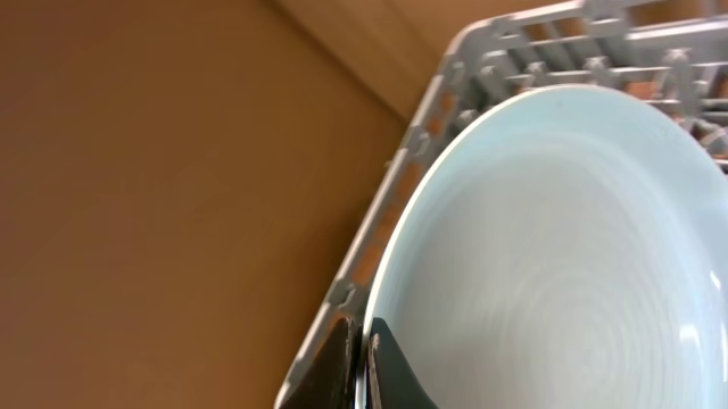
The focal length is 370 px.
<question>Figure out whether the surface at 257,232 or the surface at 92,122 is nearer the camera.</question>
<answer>The surface at 92,122</answer>
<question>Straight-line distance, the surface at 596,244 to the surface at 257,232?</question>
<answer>43.6cm</answer>
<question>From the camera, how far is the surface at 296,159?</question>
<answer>53.2cm</answer>
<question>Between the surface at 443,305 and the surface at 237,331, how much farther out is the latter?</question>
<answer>37.9cm</answer>
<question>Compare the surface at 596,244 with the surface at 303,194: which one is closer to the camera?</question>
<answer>The surface at 596,244</answer>
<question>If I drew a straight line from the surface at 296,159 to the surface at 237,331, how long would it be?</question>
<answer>25.5cm</answer>
